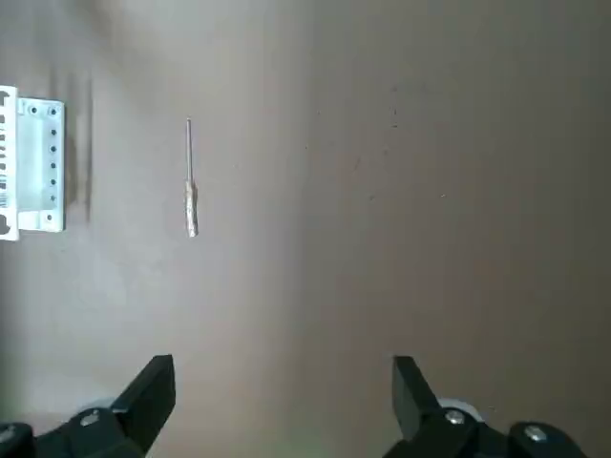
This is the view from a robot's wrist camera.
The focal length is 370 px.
Looking at this photo, what's the depth of the test tube brush at x=192, y=209? (Unit: cm)
I'd estimate 61.4 centimeters.
How far back from the lens is the point at x=307, y=241? (Unit: cm)
It's about 60.6 centimeters away.
Give me the depth of the point at x=48, y=103. (Unit: cm)
57.6 centimeters, roughly.
What's the depth of the point at x=587, y=270 in this frame? (Unit: cm)
Approximately 57.7 centimeters.
From the camera's point of view, which is nearer: the point at x=58, y=351 or the point at x=597, y=242?
The point at x=597, y=242 is closer.
Need depth of the point at x=226, y=374 from the camera. (Unit: cm)
About 64.4 centimeters.
Give the 3D distance separating the test tube brush at x=192, y=209 and the point at x=226, y=374. (Unit: cm)
About 29.3 centimeters, straight-line.
